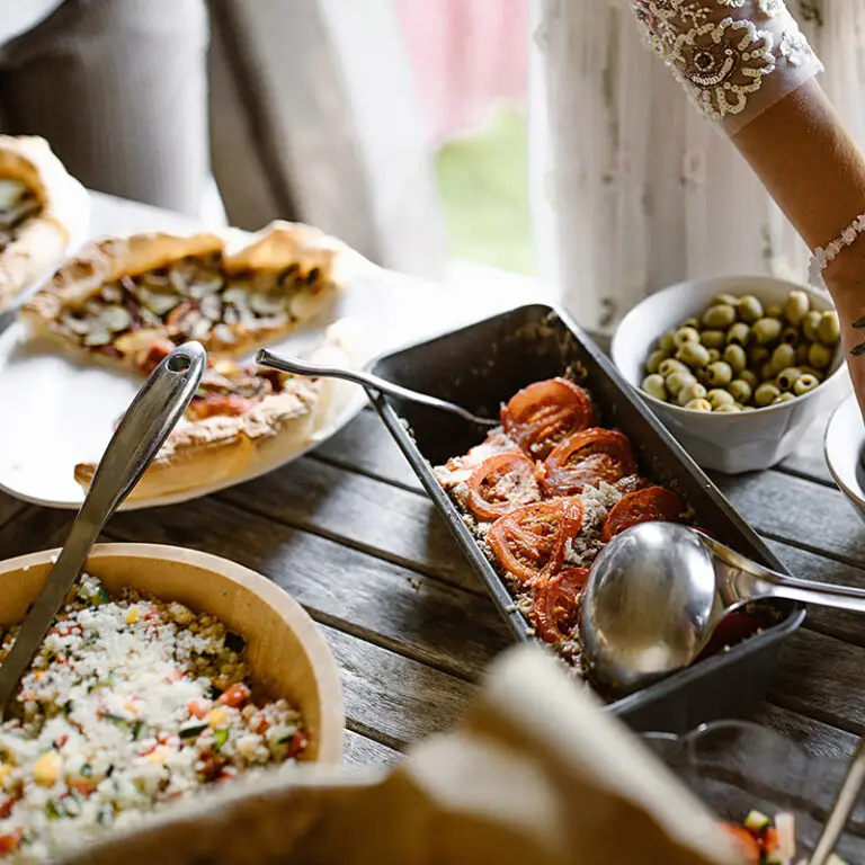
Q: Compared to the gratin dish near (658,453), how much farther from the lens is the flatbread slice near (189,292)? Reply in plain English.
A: 26.2 centimetres, approximately.
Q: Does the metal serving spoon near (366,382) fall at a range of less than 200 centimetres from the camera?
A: yes
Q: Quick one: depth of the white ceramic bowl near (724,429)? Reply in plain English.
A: It's about 96.4 centimetres away.
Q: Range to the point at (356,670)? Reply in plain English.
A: I'd say 91.5 centimetres.
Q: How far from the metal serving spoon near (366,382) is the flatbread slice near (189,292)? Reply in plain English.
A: 26.1 centimetres or so.
